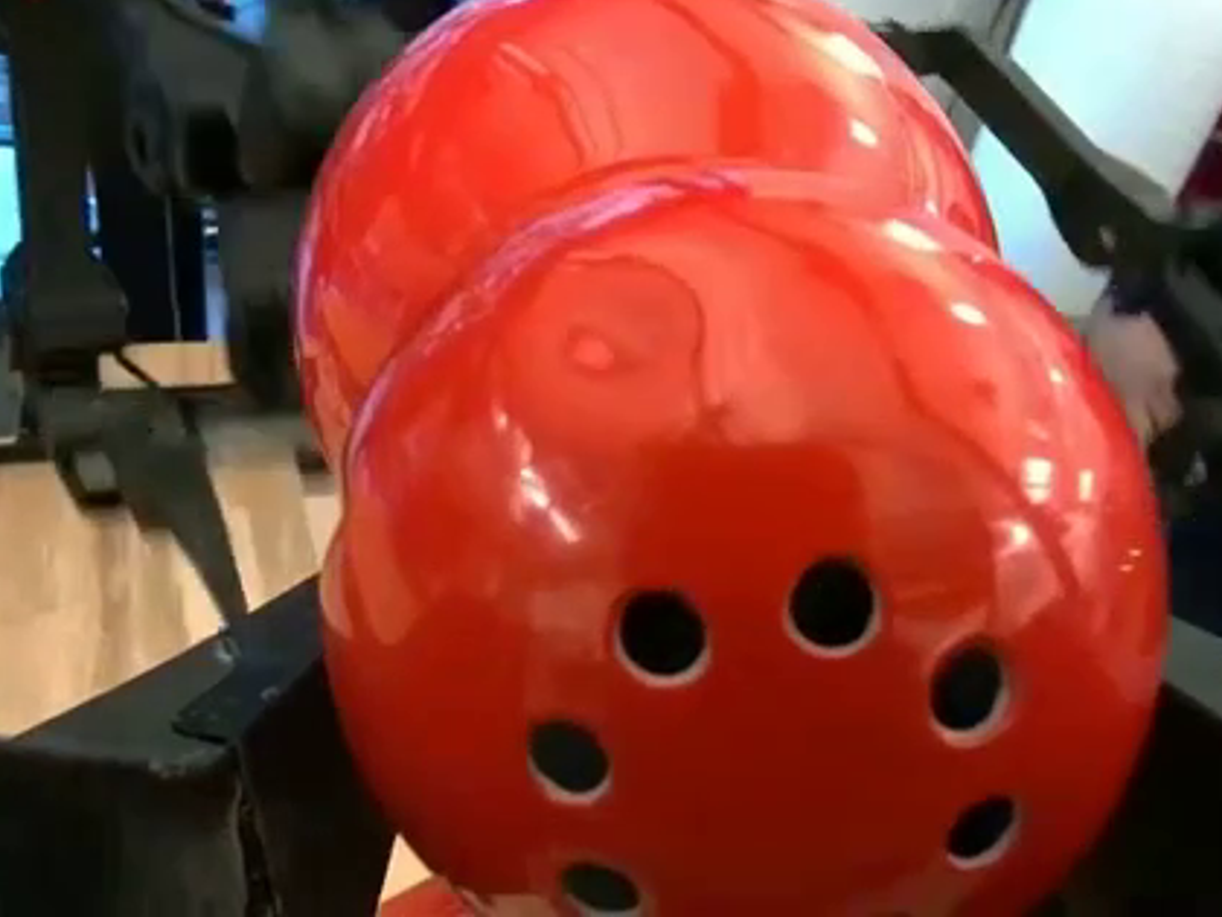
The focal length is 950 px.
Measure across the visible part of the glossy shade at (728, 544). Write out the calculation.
True span ~ 5.8 cm
Edges: (336, 544), (1159, 544)
Span in the image = 1159 - 336 = 823 px
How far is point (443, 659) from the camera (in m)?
0.063
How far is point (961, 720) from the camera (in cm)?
6.0
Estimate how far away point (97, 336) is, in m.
0.713
